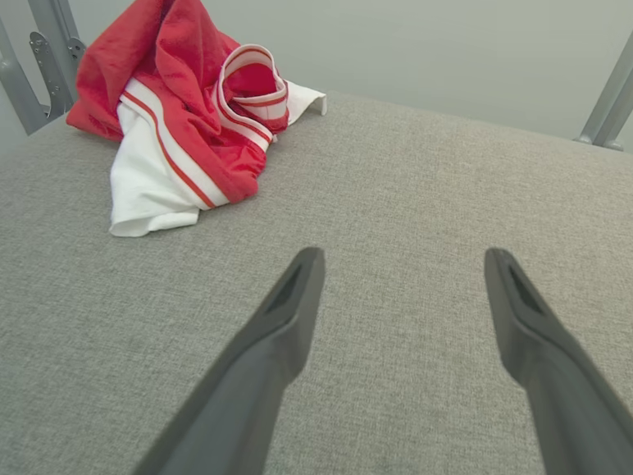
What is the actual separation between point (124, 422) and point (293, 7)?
0.632 m

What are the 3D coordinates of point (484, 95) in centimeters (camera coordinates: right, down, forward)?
(28.1, -24.1, 63.7)

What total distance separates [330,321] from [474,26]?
0.568 meters

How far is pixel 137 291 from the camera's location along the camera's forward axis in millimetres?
225

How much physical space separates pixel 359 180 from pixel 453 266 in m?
0.098

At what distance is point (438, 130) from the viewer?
1.206 feet

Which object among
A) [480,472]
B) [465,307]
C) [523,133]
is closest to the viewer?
[480,472]

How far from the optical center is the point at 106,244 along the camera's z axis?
24.9 centimetres

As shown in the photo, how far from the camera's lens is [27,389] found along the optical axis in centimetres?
19.2

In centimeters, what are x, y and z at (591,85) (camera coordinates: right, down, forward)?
(44.1, -24.8, 57.6)

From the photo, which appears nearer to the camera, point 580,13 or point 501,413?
point 501,413

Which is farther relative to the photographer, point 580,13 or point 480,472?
point 580,13

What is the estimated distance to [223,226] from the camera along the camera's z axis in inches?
10.12

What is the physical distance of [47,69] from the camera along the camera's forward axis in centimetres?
74.3

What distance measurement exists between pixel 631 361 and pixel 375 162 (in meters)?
0.216

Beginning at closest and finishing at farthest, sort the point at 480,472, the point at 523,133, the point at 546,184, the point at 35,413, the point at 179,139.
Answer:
1. the point at 480,472
2. the point at 35,413
3. the point at 179,139
4. the point at 546,184
5. the point at 523,133

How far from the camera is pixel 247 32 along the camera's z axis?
68.3cm

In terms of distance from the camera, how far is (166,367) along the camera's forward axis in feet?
0.644

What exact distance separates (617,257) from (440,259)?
128 millimetres

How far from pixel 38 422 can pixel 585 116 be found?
0.767 meters

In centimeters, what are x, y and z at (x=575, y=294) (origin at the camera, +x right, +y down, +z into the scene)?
(15.4, 3.4, 21.7)

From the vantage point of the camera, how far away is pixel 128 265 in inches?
9.37

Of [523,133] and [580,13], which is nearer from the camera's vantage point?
[523,133]
